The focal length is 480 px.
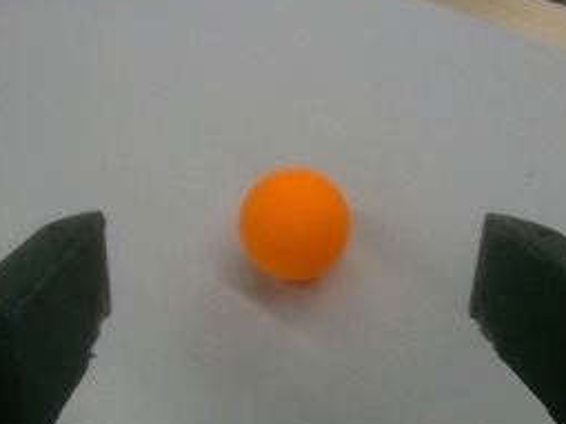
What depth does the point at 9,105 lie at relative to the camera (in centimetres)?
24.5

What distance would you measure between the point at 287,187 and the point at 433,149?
10.2cm

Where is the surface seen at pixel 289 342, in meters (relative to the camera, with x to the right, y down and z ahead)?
(0.002, 0.046, 0.172)

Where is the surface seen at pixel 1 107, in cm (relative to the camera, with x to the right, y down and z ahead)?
(-14.9, -5.5, 24.4)

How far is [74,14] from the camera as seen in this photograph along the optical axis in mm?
303

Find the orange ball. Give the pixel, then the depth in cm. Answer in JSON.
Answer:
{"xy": [296, 223], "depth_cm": 16.4}

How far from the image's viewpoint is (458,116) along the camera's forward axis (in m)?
0.254

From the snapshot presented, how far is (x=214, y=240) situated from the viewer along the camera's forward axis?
0.650ft

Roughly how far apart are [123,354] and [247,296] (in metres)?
0.049

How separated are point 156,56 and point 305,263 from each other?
0.572 ft

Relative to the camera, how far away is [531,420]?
0.160 meters

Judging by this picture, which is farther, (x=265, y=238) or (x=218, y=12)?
(x=218, y=12)

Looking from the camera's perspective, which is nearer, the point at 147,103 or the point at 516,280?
the point at 516,280

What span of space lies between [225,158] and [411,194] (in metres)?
0.086

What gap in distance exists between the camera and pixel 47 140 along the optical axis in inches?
9.04

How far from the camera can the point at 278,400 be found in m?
0.159

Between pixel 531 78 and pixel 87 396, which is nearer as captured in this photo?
pixel 87 396

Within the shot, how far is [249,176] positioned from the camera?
0.221m
